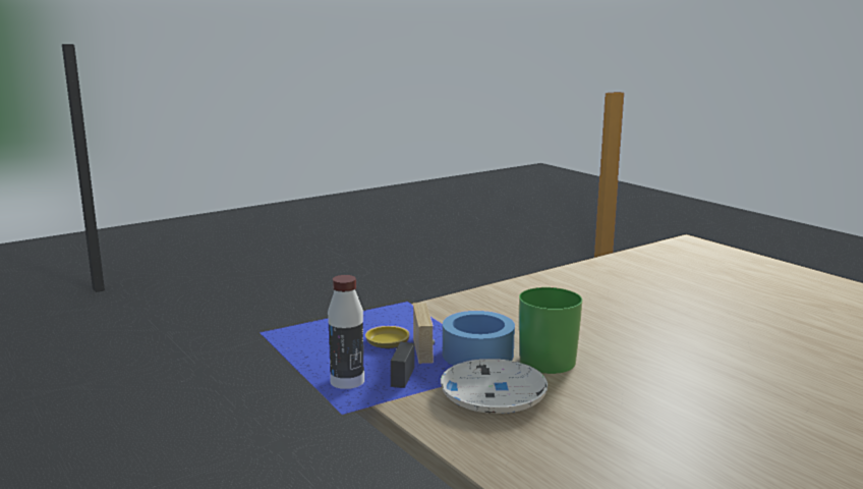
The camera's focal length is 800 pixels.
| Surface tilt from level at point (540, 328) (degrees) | 88° |
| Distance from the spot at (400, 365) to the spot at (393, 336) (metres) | 0.167 meters |
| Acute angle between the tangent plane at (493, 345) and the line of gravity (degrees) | 0° |
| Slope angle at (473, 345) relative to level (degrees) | 90° |
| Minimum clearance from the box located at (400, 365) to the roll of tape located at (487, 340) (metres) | 0.051 meters |
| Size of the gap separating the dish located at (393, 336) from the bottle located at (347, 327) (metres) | 0.082 meters |
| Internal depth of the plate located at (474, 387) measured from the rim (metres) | 0.014 meters |
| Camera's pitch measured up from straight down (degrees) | 73° |
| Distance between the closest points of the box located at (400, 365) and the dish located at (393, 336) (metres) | 0.056 meters |
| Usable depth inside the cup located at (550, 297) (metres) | 0.095 meters |
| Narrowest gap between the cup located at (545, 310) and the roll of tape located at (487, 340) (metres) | 0.006 meters |
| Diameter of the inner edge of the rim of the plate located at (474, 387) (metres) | 0.133 meters |
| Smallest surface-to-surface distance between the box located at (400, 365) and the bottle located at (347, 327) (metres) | 0.039 meters |
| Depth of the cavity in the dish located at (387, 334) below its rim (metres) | 0.010 meters |
